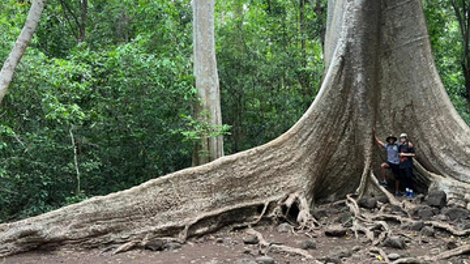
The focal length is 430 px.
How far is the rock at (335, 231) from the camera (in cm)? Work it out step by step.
Endpoints: (323, 230), (347, 230)
Real size ≈ 29.9 cm
Apparent size = 347 - 323 = 24 px
Distance = focal length × real size / apparent size = 430 × 29.9 / 24 = 535.7 cm
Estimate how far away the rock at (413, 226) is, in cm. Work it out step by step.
Endpoints: (404, 225), (423, 226)
Real size ≈ 23.8 cm
Apparent size = √((423 - 404)² + (226 - 225)²) = 19 px
Distance = focal length × real size / apparent size = 430 × 23.8 / 19 = 538.6 cm
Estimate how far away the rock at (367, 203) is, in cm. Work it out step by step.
Endpoints: (357, 201), (377, 204)
Real size ≈ 29.8 cm
Apparent size = √((377 - 357)² + (204 - 201)²) = 20 px
Distance = focal length × real size / apparent size = 430 × 29.8 / 20 = 640.7 cm
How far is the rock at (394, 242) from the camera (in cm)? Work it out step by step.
Endpoints: (383, 242), (406, 245)
Real size ≈ 26.1 cm
Apparent size = √((406 - 383)² + (245 - 242)²) = 23 px
Distance = focal length × real size / apparent size = 430 × 26.1 / 23 = 488.0 cm
